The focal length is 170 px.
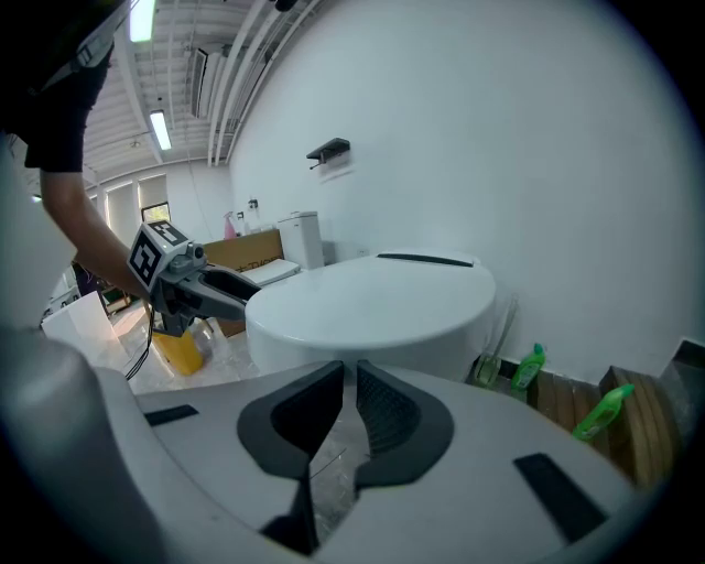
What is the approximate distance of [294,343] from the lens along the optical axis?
0.119m

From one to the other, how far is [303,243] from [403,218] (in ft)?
1.797

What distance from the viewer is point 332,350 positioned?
113mm

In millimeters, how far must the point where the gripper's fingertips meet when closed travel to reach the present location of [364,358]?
16

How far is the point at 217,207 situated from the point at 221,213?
18.3 centimetres

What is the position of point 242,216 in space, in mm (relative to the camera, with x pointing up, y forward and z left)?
(1291, 2873, 2198)

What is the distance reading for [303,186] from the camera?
3.790 feet

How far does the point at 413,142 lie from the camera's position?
0.546 m

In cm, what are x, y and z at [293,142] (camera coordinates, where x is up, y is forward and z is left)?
(112.1, 108.2, 47.8)

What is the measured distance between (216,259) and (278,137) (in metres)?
1.290

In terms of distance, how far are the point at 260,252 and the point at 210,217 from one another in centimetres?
384.2

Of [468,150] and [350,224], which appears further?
[350,224]

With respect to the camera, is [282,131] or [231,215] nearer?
[231,215]

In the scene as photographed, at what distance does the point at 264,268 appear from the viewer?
100.8 centimetres

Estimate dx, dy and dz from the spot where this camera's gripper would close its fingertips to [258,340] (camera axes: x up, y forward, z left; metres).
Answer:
(-0.001, 0.028, 0.078)

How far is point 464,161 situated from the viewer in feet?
1.477

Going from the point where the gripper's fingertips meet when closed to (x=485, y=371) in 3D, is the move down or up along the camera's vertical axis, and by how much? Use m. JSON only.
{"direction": "down", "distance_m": 0.333}

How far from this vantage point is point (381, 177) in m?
0.708

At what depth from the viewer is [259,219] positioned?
2139 millimetres

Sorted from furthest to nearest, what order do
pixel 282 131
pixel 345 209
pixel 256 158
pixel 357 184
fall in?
pixel 256 158 → pixel 282 131 → pixel 345 209 → pixel 357 184

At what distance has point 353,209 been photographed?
0.896 metres

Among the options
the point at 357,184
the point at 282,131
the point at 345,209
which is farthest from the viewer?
the point at 282,131

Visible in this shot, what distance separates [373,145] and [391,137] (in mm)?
103

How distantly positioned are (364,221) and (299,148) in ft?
2.855

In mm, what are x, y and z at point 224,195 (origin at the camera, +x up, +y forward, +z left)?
(2152, 3321, 3235)

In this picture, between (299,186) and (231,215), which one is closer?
(231,215)

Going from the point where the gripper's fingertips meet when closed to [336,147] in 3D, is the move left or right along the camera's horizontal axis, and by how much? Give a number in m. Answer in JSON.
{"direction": "left", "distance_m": 0.081}
